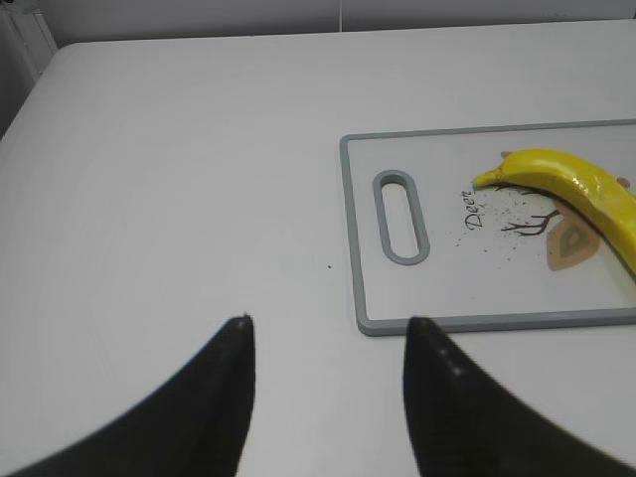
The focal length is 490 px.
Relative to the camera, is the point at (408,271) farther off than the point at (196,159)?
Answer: No.
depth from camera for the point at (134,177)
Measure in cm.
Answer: 50.7 centimetres.
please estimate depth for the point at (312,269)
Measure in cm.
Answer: 41.9 centimetres.
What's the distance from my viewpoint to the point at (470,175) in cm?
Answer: 47.7 centimetres.
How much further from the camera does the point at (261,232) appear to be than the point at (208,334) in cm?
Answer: 6.5 centimetres.
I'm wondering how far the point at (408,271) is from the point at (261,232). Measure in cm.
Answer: 13.9 centimetres.
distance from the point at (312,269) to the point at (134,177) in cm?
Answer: 22.4 centimetres.
